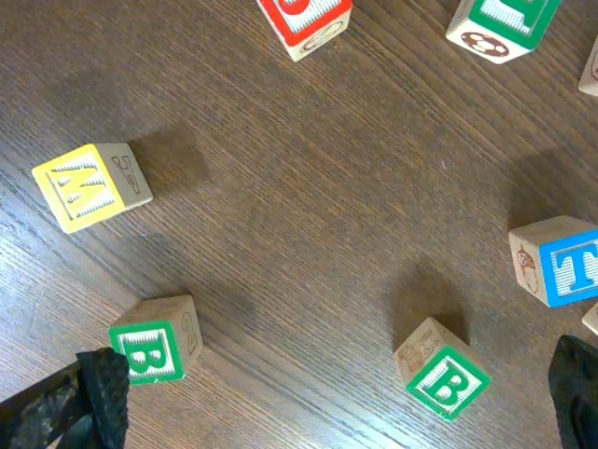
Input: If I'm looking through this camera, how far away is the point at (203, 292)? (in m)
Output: 0.213m
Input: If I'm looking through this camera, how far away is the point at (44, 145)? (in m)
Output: 0.204m
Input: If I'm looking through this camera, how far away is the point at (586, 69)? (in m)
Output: 0.176m
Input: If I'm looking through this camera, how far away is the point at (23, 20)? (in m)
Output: 0.193m
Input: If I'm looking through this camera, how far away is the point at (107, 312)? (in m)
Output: 0.219m
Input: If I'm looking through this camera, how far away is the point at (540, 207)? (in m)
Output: 0.193m
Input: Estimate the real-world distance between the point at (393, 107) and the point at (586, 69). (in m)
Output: 0.090m
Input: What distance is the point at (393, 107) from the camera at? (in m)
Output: 0.189m
